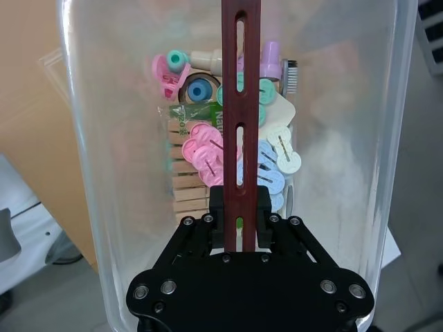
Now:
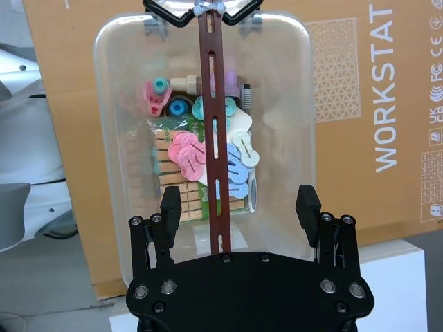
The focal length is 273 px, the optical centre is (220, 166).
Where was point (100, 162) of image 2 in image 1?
[54, 167]
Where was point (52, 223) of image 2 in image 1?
[55, 248]
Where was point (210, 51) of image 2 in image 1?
moved
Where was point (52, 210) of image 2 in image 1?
[48, 233]
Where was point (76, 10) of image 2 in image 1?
out of view
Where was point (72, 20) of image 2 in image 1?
out of view
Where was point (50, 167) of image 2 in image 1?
[26, 195]
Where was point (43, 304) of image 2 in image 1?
[84, 324]
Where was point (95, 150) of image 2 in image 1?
[46, 159]
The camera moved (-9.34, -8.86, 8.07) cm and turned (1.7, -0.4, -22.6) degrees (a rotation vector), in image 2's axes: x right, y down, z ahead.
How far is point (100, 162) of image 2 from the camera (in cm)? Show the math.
In image 1: (54, 167)
Lens distortion: small
Without the rotation = (54, 167) rotated by (-1.7, 0.4, 22.6) degrees = (68, 112)
Shift in y = 112 - 162 = -50 px
Pixels from centre = 112 - 166 = -54 px
Depth = (focal length * move down - pixels from centre * move ahead) / shift = (273 * (-8.86) - (-54) * 8.07) / (-50) = (-2418.78 - (-435.78)) / (-50) = -1983 / (-50) = 39.7 cm
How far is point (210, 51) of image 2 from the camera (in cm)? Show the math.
In image 1: it moved, so can't triangulate
Estimated depth: about 20.8 cm
